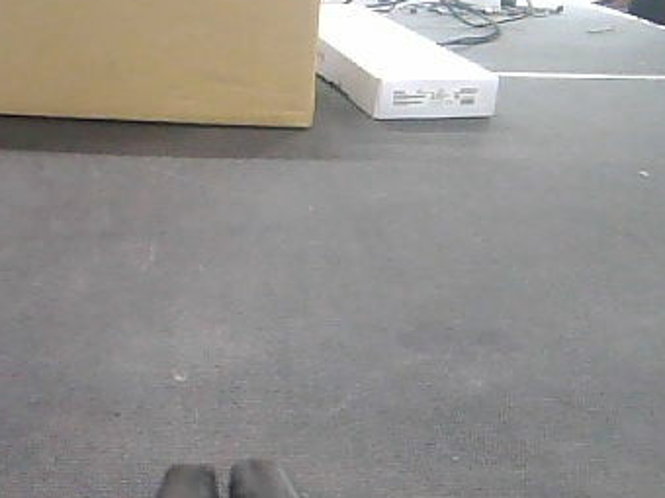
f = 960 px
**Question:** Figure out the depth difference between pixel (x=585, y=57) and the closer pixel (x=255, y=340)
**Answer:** With pixel (x=255, y=340) set to zero depth, pixel (x=585, y=57) sits at 1.004 m.

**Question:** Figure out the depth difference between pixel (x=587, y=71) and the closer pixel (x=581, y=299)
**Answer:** With pixel (x=581, y=299) set to zero depth, pixel (x=587, y=71) sits at 0.798 m.

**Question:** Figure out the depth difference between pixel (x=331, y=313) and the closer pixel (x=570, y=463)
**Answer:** With pixel (x=570, y=463) set to zero depth, pixel (x=331, y=313) sits at 0.132 m.

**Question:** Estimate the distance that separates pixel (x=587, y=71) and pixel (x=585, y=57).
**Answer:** In the real scene, pixel (x=587, y=71) and pixel (x=585, y=57) are separated by 0.123 m, point to point.

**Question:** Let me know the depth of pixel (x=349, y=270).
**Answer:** Measured from the camera, pixel (x=349, y=270) is 0.656 m away.

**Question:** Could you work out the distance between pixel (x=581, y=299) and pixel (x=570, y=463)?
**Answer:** The distance separating pixel (x=581, y=299) and pixel (x=570, y=463) is roughly 0.200 m.

